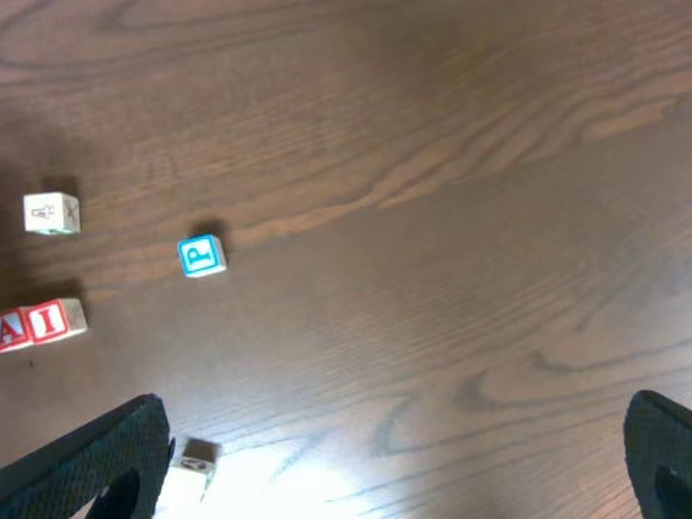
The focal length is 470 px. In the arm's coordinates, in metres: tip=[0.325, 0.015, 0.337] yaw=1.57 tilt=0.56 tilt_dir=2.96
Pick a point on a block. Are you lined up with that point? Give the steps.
Block: at (52, 208)
Going straight down, the gripper lands at: (349, 338)
Error right in the picture ≈ -0.253 m
Error up in the picture ≈ 0.109 m
Picture right, in the arm's axes = (cos(yaw), sin(yaw)) = (cos(1.57), sin(1.57)) = (0.001, 1.000)
Picture up, in the arm's axes = (-sin(yaw), cos(yaw)) = (-1.000, 0.001)
Move = error right × picture right + error up × picture up = -0.253 × (0.001, 1.000) + 0.109 × (-1.000, 0.001) = (-0.109, -0.253) m
Target = tip + move = (0.325, 0.015) + (-0.109, -0.253) = (0.216, -0.238) m
Distance to move = √((-0.109)² + (-0.253)²) = 0.275 m
Lined up (within 0.02 m)? 0.275 ≥ 0.02, so no
